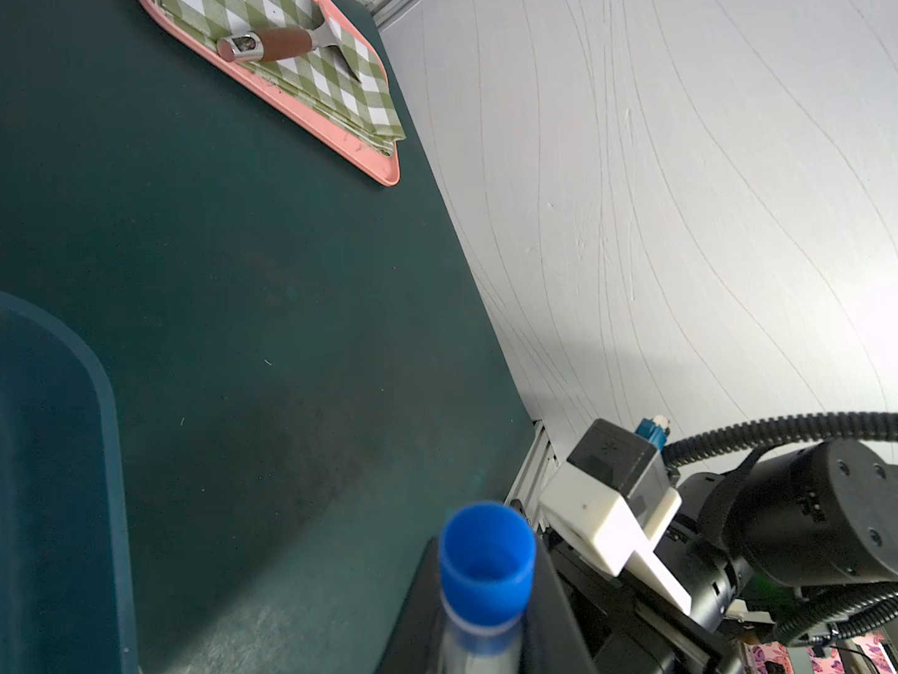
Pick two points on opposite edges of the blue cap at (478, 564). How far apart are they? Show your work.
Physical size ≈ 1.5 cm
Edge pixels: (439, 564), (533, 564)
Size in pixels = 533 - 439 = 94 px
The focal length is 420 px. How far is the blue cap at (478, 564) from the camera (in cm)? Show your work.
Distance = focal length * physical size / size in pixels = 420 * 1.5 / 94 = 6.7 cm
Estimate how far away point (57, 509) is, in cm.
17.7
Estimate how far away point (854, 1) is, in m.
0.487
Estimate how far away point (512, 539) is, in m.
0.067
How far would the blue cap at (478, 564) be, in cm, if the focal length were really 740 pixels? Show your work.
Distance = focal length * physical size / size in pixels = 740 * 1.5 / 94 = 11.8 cm
